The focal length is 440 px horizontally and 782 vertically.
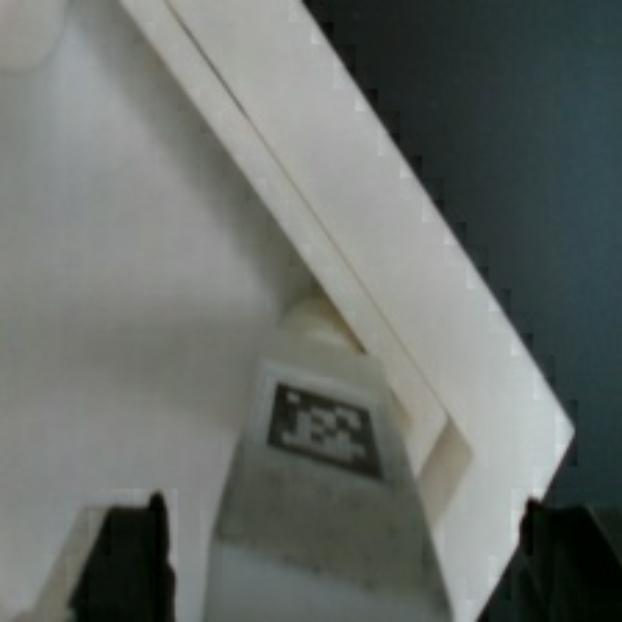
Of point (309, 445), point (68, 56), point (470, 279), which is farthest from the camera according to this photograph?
point (68, 56)

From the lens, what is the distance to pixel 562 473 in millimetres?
150

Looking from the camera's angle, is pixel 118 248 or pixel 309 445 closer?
pixel 309 445

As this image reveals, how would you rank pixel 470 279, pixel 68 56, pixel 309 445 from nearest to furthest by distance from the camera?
pixel 309 445
pixel 470 279
pixel 68 56

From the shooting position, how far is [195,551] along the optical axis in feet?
0.487

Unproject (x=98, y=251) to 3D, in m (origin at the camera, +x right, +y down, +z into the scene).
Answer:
(-0.069, -0.010, 0.140)

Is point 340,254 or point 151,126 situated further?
point 151,126

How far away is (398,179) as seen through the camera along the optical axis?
0.111m

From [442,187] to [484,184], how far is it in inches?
0.51

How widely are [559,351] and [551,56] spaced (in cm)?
5.3

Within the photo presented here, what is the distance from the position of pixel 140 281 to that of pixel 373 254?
0.249 ft

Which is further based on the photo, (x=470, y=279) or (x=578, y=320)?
(x=578, y=320)

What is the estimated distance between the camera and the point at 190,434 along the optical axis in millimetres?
145

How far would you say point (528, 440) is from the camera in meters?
0.118

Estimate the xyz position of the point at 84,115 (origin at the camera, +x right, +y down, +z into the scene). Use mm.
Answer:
(-71, -33, 135)

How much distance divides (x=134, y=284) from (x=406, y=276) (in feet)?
0.282

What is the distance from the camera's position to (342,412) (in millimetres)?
94

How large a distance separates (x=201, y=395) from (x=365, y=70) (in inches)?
3.08

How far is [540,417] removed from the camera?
0.117 m

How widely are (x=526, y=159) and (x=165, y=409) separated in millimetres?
124

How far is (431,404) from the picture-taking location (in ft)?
0.389

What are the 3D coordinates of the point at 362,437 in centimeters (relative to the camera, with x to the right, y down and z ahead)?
(0.9, 1.5, 8.7)

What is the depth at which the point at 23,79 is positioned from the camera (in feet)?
0.441
